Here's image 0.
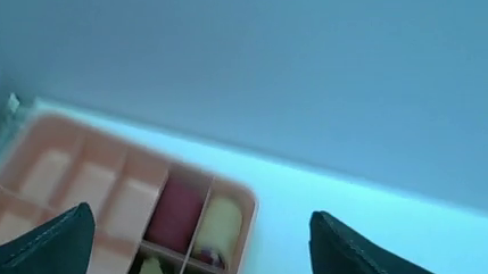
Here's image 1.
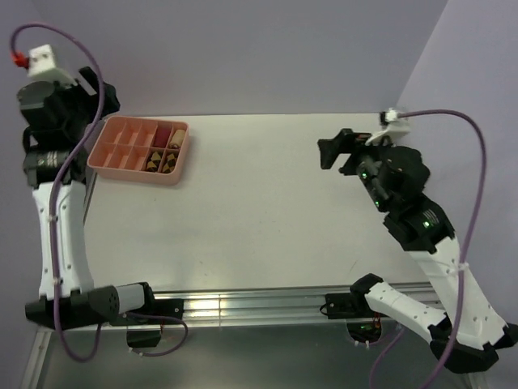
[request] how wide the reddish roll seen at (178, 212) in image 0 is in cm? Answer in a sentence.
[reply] The physical width of the reddish roll seen at (178, 212) in image 0 comes out to 5.7 centimeters.
